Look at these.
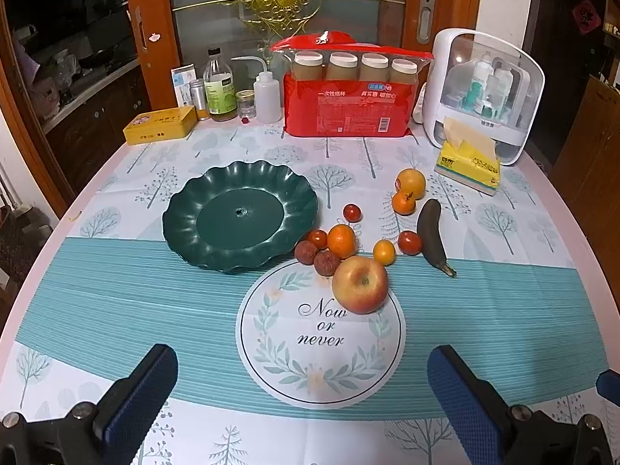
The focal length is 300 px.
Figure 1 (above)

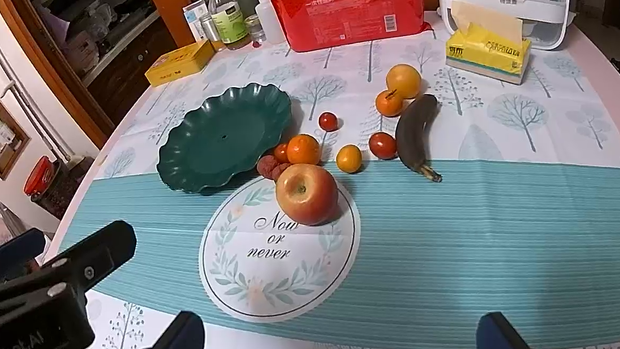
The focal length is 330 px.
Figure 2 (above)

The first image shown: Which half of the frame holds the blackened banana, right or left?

Right.

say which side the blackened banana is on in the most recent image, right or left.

Right.

